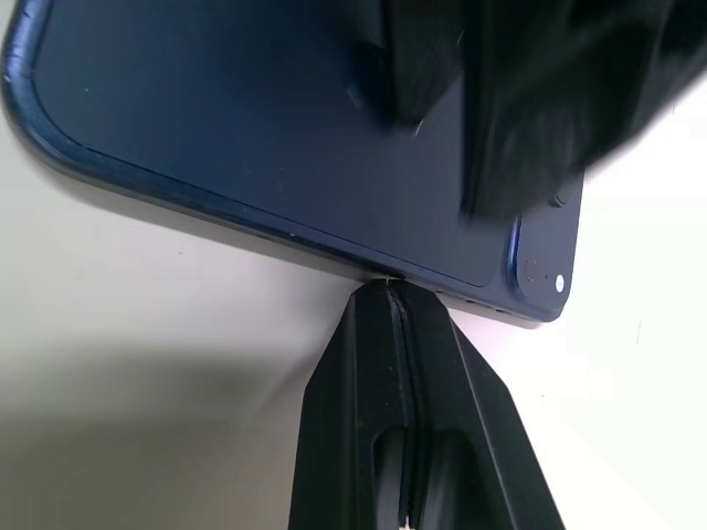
[request] Find the distance between the surface at (157, 65) and the camera. In inches, please. Tell me briefly.
[reply] Around 2.6 inches.
[request] Say the depth of the surface at (267, 293). In inches, please. Answer in a sentence.
[reply] Its depth is about 3.4 inches.
[request] Between the surface at (417, 381) and the surface at (297, 309), which is at greater depth? Answer in a sentence.
[reply] The surface at (297, 309) is the farther one.
[request] How far does the camera sit from the surface at (415, 347), in inches? Answer in a sentence.
[reply] That's 2.7 inches.
